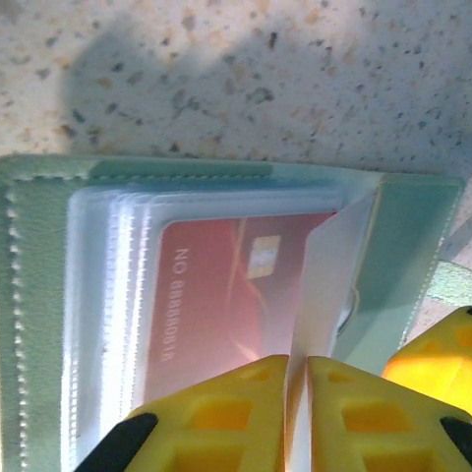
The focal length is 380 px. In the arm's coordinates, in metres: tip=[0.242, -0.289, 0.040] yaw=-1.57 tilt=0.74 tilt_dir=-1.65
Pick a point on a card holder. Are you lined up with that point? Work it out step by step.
Card holder: pixel (29, 191)
Going straight down, the gripper lands at: (259, 340)
Error right in the picture: about -0.037 m
Error up in the picture: about 0.053 m
Picture right, in the arm's axes = (cos(yaw), sin(yaw)) = (cos(-1.57), sin(-1.57)) = (0.001, -1.000)
Picture up, in the arm's axes = (-sin(yaw), cos(yaw)) = (1.000, 0.001)
Move = error right * picture right + error up * picture up = -0.037 * (0.001, -1.000) + 0.053 * (1.000, 0.001) = (0.053, 0.037) m
Target = tip + move = (0.242, -0.289) + (0.053, 0.037) = (0.295, -0.252) m
Length of the move = sqrt(0.053^2 + 0.037^2) = 0.065 m
Lined up (within 0.02 m)? 0.065 >= 0.02, so no
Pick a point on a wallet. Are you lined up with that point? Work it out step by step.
Wallet: pixel (368, 228)
Going straight down, the gripper lands at: (259, 340)
Error right in the picture: about 0.049 m
Error up in the picture: about 0.015 m
Picture right, in the arm's axes = (cos(yaw), sin(yaw)) = (cos(-1.57), sin(-1.57)) = (0.001, -1.000)
Picture up, in the arm's axes = (-sin(yaw), cos(yaw)) = (1.000, 0.001)
Move = error right * picture right + error up * picture up = 0.049 * (0.001, -1.000) + 0.015 * (1.000, 0.001) = (0.015, -0.049) m
Target = tip + move = (0.242, -0.289) + (0.015, -0.049) = (0.257, -0.338) m
Length of the move = sqrt(0.015^2 + (-0.049)^2) = 0.051 m
Lined up (within 0.02 m)? 0.051 >= 0.02, so no
